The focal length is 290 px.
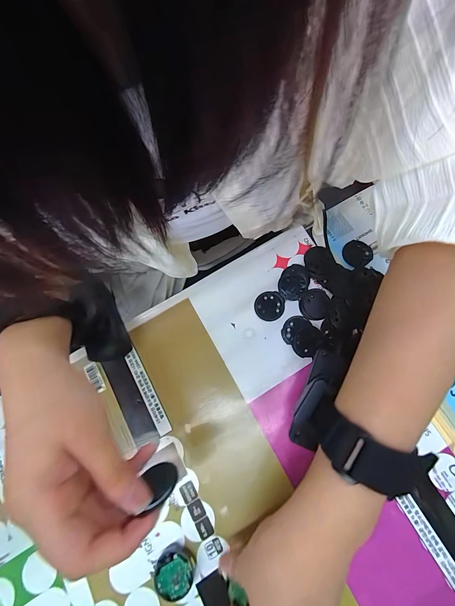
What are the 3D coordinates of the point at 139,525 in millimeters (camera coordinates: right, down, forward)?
(-44, 114, 170)

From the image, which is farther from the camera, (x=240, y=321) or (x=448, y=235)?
(x=240, y=321)

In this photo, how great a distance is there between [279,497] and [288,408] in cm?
6.9

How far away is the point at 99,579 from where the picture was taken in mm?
267

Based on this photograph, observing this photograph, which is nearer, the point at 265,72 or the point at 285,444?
the point at 265,72

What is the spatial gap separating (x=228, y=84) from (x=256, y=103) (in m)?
0.016

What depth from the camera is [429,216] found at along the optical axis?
146 mm

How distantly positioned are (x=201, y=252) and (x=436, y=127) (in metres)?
0.246

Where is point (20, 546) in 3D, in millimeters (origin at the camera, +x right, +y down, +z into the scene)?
(-167, 197, 281)

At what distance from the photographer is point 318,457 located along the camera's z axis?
0.177 m

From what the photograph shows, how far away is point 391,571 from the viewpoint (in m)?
0.240

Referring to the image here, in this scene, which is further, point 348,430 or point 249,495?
point 249,495

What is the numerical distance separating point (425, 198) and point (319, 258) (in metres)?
0.144

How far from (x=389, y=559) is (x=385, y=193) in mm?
282

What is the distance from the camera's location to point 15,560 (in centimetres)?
27.8

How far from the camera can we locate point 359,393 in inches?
6.79

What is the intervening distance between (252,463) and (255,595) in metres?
0.100

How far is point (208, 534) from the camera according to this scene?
0.262 metres

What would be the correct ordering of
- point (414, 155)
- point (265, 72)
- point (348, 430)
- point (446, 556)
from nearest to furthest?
point (265, 72)
point (414, 155)
point (348, 430)
point (446, 556)

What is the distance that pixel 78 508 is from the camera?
16.2 centimetres

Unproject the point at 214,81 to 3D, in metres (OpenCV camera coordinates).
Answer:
(-0.005, -0.104, 0.128)

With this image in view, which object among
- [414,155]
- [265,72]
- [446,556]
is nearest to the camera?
[265,72]

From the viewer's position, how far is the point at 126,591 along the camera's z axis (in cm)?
26.2
